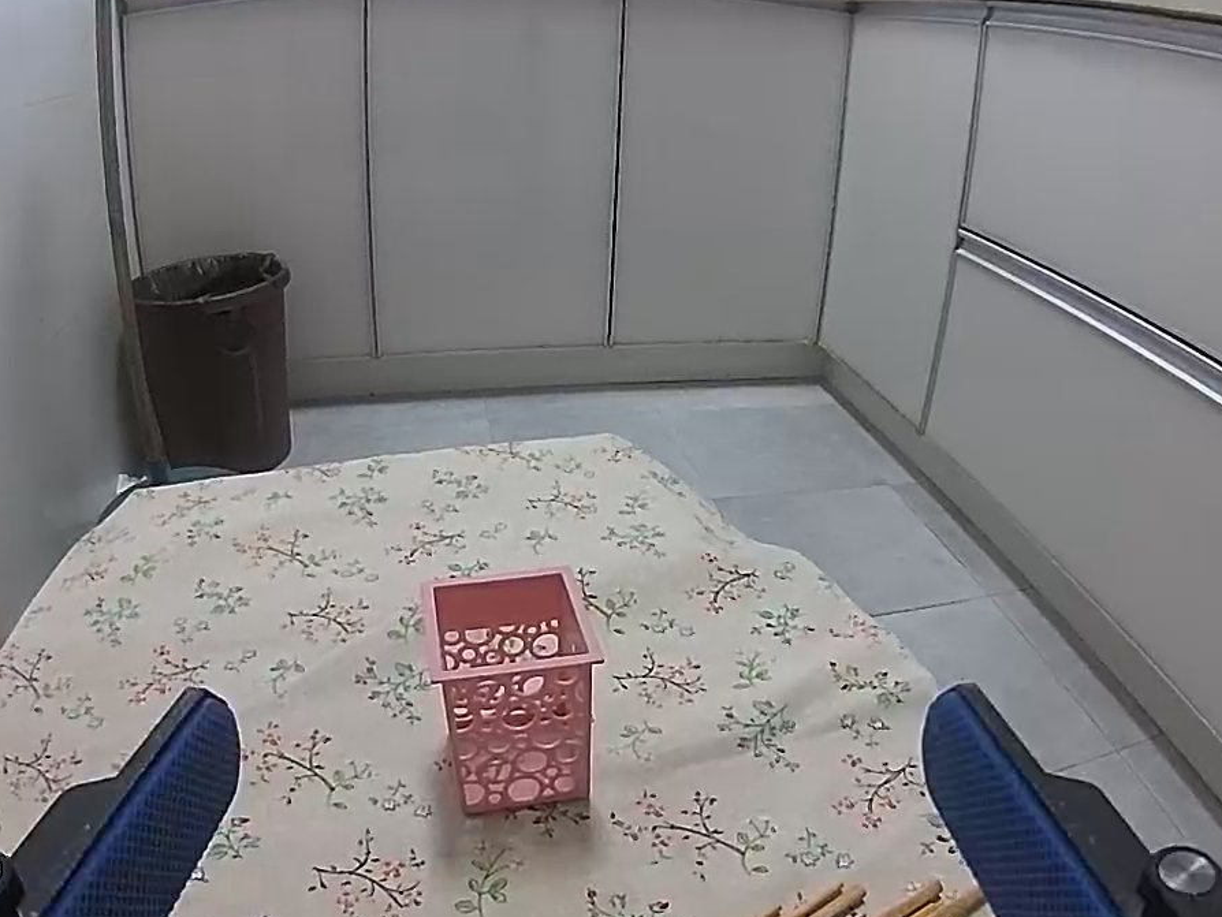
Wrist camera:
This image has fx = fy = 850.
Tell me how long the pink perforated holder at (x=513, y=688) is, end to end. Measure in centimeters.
It's about 12.3 centimeters long.

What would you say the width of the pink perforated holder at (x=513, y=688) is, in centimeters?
I'd say 6.9 centimeters.

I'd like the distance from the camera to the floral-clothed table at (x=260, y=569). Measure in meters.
Somewhere near 0.575 meters.

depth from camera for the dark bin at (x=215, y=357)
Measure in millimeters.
1088 millimeters from the camera.

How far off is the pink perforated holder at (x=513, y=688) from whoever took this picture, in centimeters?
Approximately 37.2 centimeters.

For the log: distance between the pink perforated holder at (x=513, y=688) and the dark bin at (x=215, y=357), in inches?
Roughly 35.4 inches.

